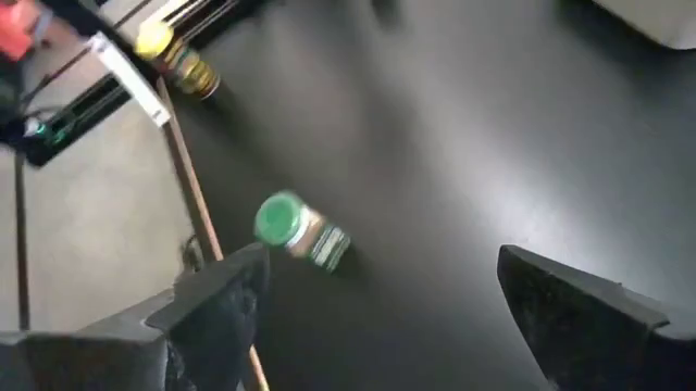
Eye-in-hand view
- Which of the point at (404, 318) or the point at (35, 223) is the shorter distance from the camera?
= point at (404, 318)
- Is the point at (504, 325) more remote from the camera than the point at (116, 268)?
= no
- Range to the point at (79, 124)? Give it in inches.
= 25.4
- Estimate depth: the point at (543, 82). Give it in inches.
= 14.7
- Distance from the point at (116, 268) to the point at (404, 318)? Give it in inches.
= 16.3
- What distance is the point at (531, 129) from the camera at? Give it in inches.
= 14.2
